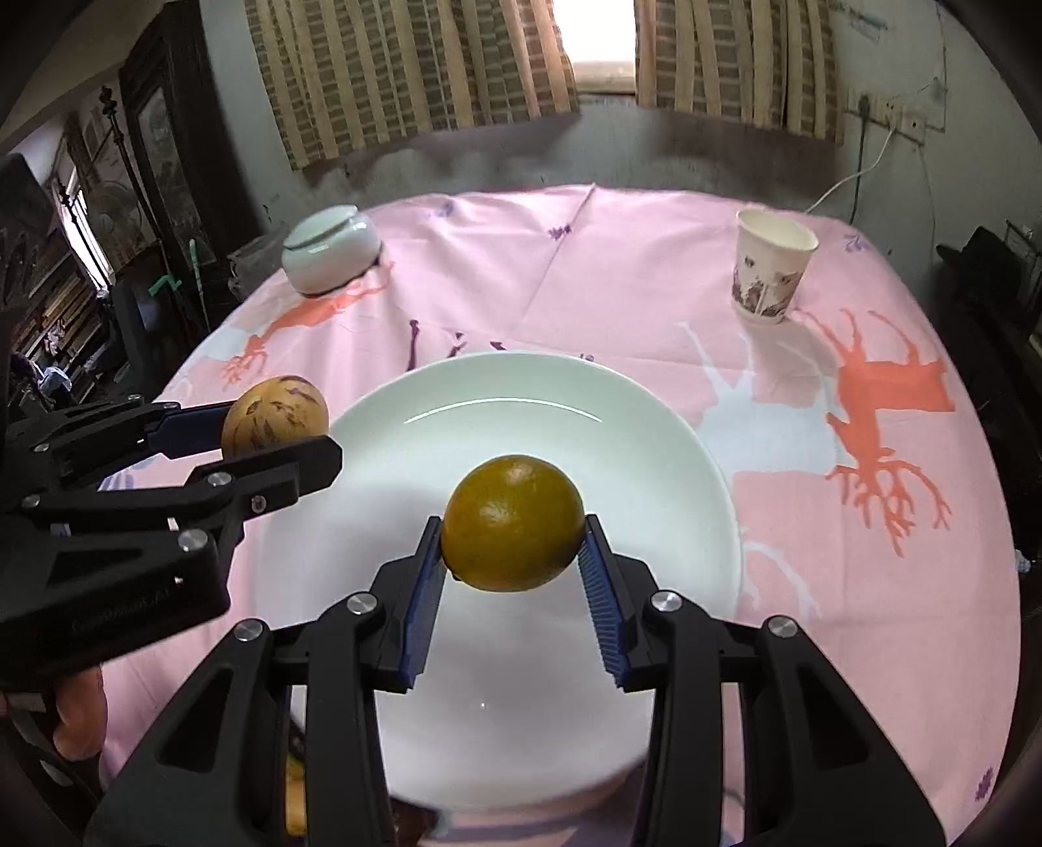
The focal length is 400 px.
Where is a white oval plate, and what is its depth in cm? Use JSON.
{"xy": [515, 713], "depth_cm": 15.0}
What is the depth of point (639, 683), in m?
0.063
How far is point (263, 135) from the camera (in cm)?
95.0
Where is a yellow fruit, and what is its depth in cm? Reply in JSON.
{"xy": [512, 530], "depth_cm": 10.2}
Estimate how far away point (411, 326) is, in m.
0.346
